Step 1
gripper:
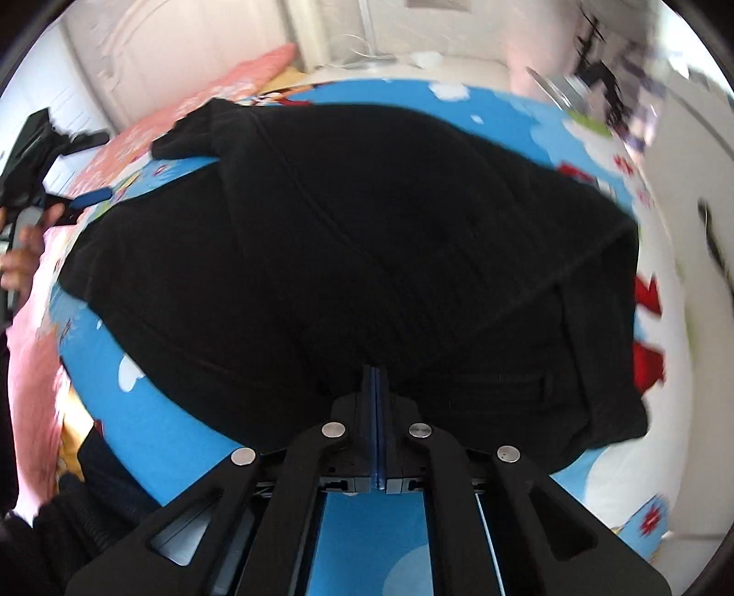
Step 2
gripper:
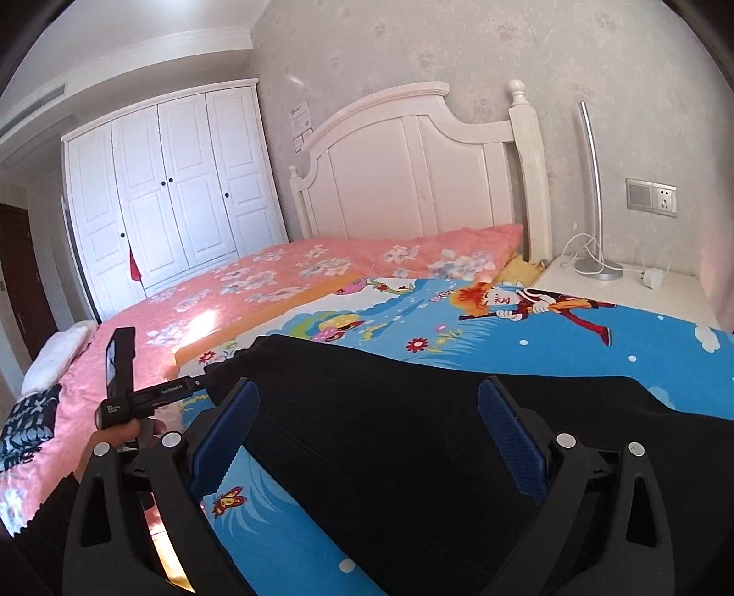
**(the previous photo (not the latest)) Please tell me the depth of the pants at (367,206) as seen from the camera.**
16.3cm

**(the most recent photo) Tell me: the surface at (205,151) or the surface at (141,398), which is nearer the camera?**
the surface at (141,398)

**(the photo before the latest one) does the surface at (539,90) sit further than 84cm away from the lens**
no

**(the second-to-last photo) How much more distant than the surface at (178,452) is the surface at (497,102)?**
13.6cm

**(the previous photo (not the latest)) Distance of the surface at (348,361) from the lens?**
13.6cm

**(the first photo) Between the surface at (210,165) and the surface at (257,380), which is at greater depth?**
the surface at (210,165)

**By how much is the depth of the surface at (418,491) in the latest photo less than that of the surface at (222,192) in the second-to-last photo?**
4.9cm

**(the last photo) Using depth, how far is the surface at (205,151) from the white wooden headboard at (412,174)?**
162.2cm

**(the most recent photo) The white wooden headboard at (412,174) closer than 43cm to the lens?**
no

